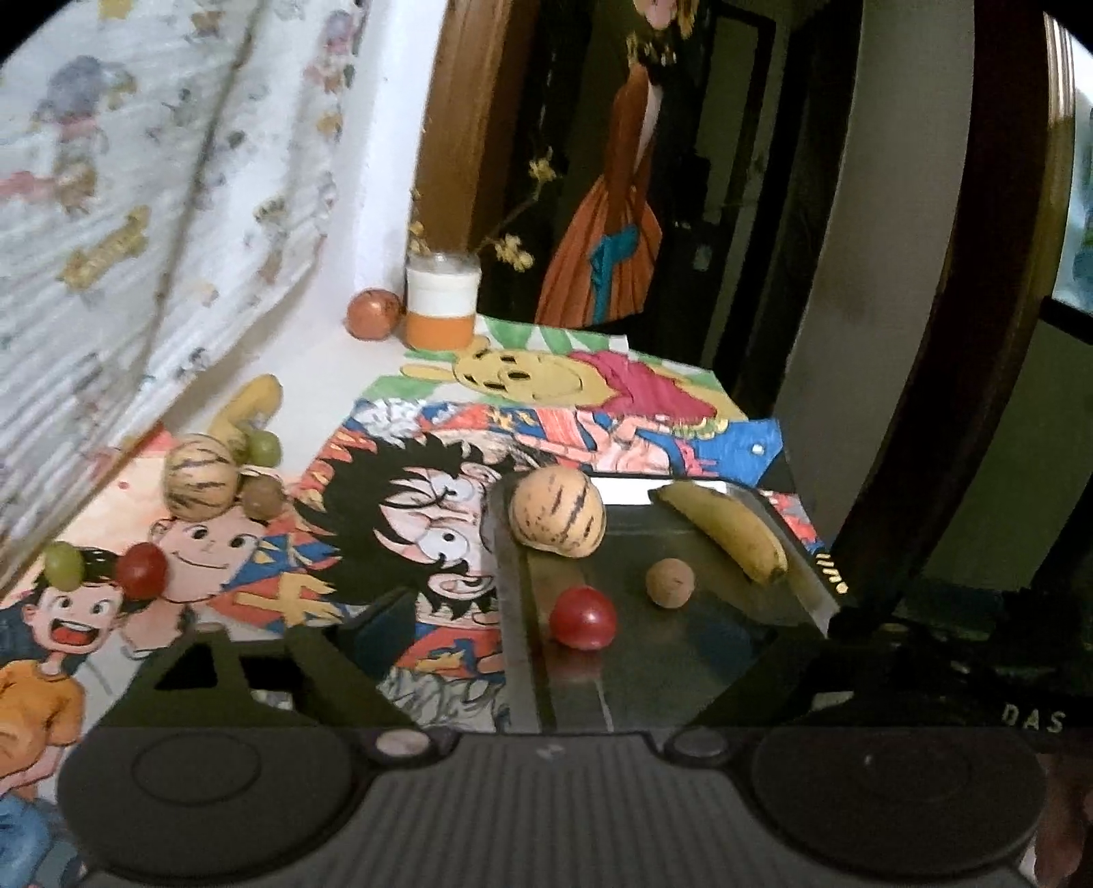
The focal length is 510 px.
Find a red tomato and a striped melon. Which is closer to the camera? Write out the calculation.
Red tomato: pixel (583, 617), depth ~ 22.8 cm
Striped melon: pixel (557, 518), depth ~ 26.8 cm
Depths: 22.8 < 26.8
Closer: red tomato
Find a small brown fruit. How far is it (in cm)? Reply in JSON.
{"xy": [670, 581], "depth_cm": 26.5}
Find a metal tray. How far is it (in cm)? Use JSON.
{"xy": [690, 649], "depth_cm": 24.7}
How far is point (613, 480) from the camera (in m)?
0.362
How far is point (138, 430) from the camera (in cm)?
24.9
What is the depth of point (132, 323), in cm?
21.5
